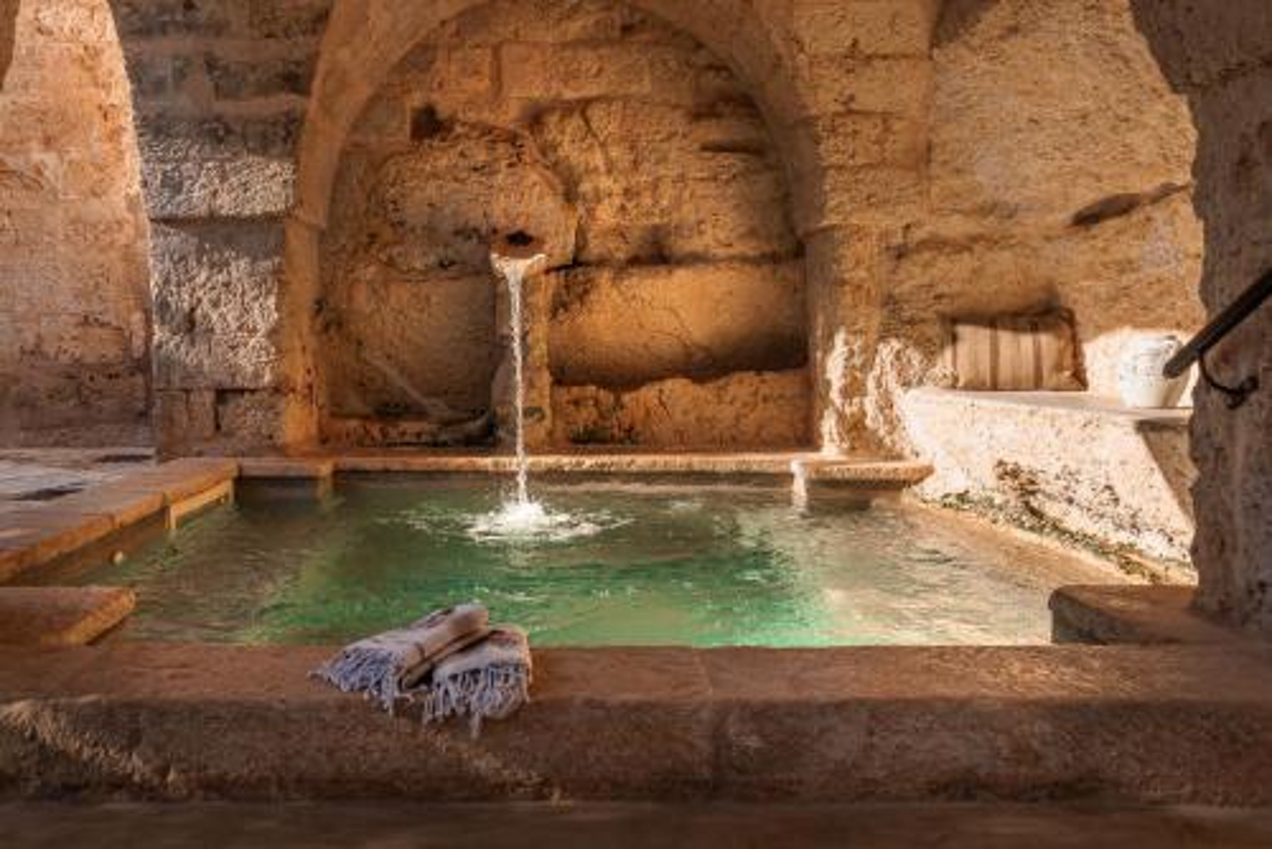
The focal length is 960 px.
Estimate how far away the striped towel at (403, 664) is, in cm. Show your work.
Endpoints: (316, 674), (489, 612)
True span ≈ 33.3 cm
Span in the image = √((489 - 316)² + (674 - 612)²) = 184 px
Depth = focal length × true span / span in the image = 960 × 33.3 / 184 = 173.7 cm
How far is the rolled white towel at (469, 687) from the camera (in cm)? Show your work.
Endpoints: (421, 719), (531, 650)
True span ≈ 22.6 cm
Span in the image = √((531 - 421)² + (719 - 650)²) = 130 px
Depth = focal length × true span / span in the image = 960 × 22.6 / 130 = 166.9 cm
